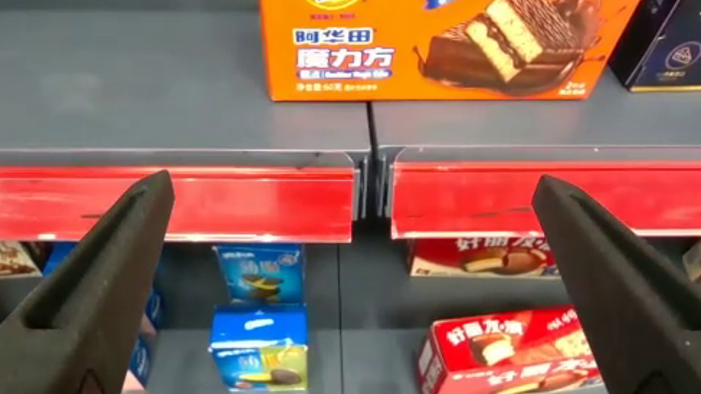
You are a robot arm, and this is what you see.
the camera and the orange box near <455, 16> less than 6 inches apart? No
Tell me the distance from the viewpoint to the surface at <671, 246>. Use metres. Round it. 0.73
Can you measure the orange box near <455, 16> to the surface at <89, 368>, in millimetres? 221
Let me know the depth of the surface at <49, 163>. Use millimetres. 237
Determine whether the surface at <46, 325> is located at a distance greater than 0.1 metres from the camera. No
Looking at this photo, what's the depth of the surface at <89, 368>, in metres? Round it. 0.07
